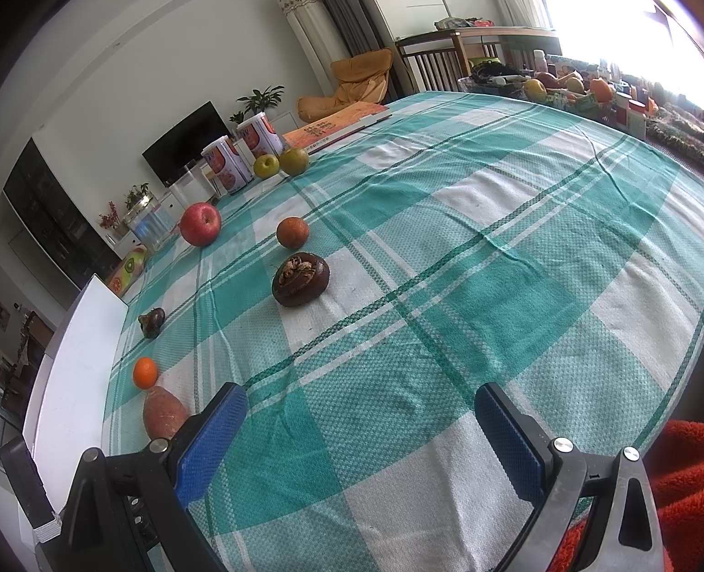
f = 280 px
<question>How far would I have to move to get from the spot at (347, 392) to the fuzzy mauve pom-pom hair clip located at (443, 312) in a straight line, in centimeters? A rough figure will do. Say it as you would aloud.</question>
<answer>No fuzzy mauve pom-pom hair clip visible</answer>
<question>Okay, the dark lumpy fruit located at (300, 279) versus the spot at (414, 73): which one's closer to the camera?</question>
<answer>The dark lumpy fruit located at (300, 279)</answer>
